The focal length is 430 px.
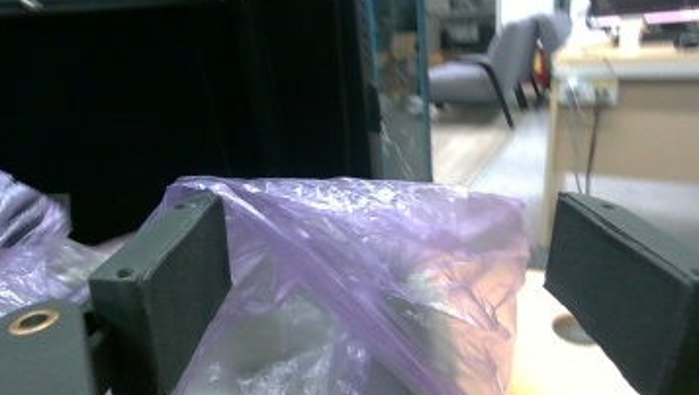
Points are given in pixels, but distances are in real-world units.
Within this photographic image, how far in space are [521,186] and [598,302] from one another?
2.299 m

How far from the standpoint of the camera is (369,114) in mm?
1516

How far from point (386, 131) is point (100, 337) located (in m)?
1.790

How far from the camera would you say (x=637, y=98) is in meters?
1.313

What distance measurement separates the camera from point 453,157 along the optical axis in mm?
2715

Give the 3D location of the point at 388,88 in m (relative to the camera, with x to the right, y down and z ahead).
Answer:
(0.165, -0.458, 1.781)

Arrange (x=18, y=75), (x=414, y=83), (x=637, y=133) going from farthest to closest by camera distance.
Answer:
(x=414, y=83) → (x=637, y=133) → (x=18, y=75)

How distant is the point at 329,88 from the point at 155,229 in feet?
4.623

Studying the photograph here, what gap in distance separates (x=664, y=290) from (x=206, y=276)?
0.081 metres

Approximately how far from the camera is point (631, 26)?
142.3cm

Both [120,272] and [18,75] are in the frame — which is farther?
[18,75]

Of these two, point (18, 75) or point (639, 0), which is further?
point (639, 0)

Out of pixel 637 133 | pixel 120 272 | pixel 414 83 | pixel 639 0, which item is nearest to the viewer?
pixel 120 272

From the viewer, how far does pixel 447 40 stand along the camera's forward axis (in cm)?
522.4

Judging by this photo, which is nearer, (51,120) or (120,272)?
(120,272)

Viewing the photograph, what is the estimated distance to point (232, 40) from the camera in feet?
4.721

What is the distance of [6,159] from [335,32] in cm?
96.0

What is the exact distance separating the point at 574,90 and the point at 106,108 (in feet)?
4.727

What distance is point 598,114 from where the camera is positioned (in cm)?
138.0

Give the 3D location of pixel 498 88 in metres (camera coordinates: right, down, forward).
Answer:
(1.089, -0.796, 3.081)

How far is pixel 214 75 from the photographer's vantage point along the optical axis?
142.2cm

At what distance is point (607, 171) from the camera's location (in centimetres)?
143.7

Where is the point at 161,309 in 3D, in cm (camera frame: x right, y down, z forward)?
(-3.1, 1.8, 7.0)
